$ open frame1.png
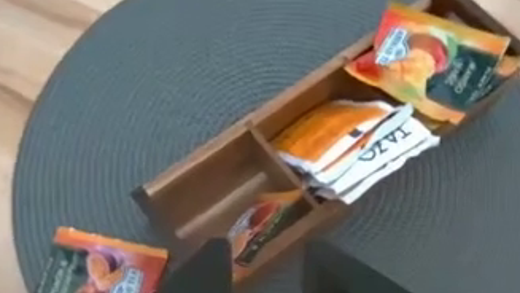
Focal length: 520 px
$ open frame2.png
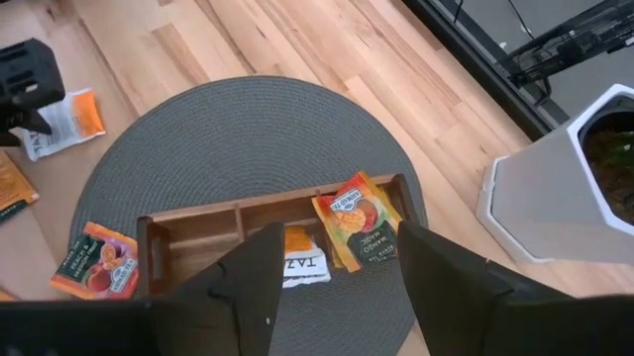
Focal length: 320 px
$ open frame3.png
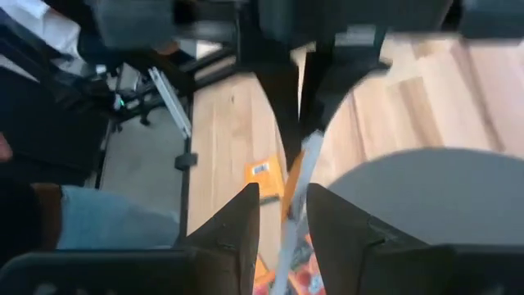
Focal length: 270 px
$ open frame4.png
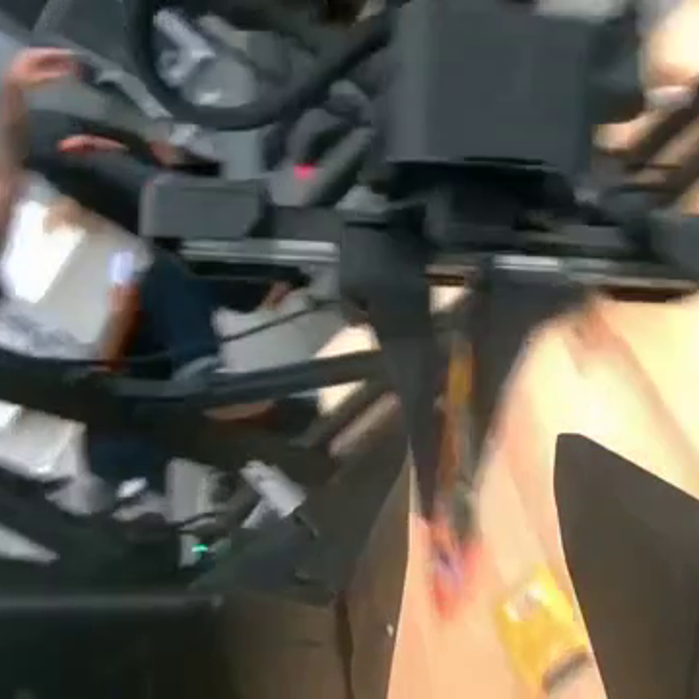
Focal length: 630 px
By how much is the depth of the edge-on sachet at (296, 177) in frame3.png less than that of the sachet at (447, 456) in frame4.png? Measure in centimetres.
3 centimetres
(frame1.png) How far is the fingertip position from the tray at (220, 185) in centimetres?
22 centimetres
